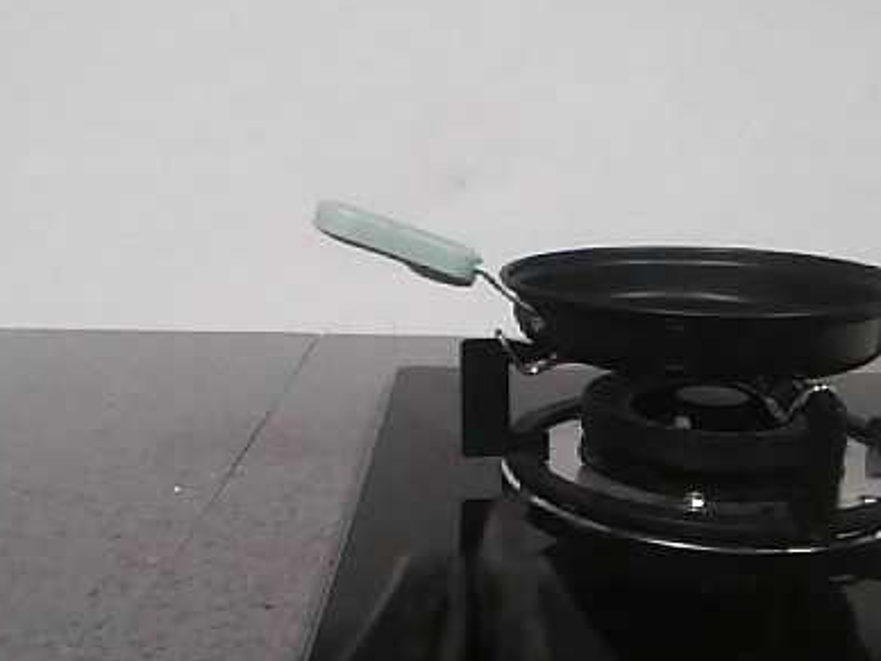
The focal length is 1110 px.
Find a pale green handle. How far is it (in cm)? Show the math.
Location: (398, 241)
Endpoints: (314, 216), (484, 274)
Size in the image = sqrt((484 - 314)^2 + (274 - 216)^2) = 180 px
Actual size: about 6.6 cm
Depth = focal length * actual size / size in the image = 1110 * 6.6 / 180 = 40.7 cm
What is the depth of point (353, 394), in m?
0.61
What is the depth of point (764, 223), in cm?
72.5
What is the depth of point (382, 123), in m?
0.70
